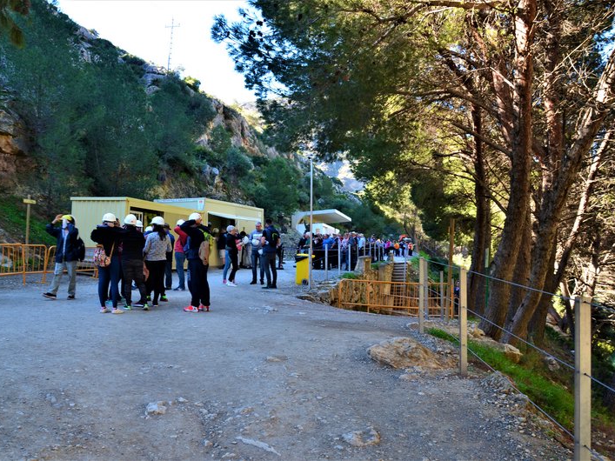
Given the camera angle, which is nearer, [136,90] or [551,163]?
[551,163]

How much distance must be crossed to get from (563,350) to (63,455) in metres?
21.4

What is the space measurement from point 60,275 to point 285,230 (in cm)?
3575

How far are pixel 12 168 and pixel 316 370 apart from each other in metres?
22.6

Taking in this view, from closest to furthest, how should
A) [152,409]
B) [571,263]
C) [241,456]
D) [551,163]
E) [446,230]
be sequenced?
[241,456] < [152,409] < [551,163] < [571,263] < [446,230]

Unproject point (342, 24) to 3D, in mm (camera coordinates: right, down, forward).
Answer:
(600, -3548, 9012)

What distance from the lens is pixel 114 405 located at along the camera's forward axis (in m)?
4.57

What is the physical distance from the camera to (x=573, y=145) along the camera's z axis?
32.6ft

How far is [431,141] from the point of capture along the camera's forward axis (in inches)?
608

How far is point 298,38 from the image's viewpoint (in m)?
10.4

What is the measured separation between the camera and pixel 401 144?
1426cm

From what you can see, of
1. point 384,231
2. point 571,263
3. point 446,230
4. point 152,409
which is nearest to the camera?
point 152,409

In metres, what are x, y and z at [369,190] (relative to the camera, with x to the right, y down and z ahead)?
(2.52, -1.65, 21.28)

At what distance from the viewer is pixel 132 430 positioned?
13.5ft

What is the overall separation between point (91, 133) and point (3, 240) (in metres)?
7.97

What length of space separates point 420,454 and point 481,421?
96 cm

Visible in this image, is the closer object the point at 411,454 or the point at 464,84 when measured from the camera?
the point at 411,454

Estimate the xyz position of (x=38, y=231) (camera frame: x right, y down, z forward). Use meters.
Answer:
(-10.67, 0.05, 20.81)

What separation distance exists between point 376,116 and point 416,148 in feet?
13.7

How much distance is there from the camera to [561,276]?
15394mm

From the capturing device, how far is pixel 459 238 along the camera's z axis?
3326cm

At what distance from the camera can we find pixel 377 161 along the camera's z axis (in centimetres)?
1523

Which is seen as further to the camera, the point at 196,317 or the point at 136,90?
the point at 136,90
